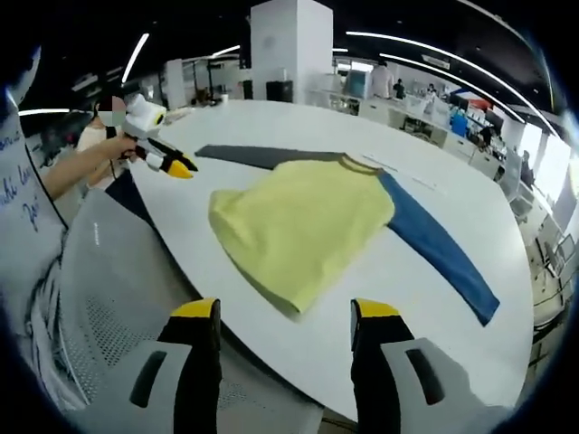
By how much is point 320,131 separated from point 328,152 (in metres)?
0.229

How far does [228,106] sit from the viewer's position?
4.290 feet

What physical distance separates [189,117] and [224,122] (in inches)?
19.07

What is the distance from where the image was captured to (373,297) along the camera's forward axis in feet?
0.744

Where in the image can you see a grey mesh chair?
(99,271)

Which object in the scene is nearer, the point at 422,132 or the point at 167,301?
the point at 167,301

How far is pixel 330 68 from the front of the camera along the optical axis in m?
2.589

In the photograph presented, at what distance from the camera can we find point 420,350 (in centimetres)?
4.8

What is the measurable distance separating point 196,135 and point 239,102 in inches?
35.38

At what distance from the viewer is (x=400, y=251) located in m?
0.282

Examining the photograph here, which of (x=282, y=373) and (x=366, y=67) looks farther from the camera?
(x=366, y=67)

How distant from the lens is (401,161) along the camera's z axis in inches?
21.75

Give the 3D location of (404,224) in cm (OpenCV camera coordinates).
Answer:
(23.4, 1.3, 32.5)

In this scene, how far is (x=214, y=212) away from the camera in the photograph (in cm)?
35.2

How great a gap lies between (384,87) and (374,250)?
3801 mm

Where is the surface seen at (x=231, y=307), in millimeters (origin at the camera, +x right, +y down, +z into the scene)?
(-70, 116, 220)

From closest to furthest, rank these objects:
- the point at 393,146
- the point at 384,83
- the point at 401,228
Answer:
the point at 401,228 → the point at 393,146 → the point at 384,83

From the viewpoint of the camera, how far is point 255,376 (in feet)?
0.514
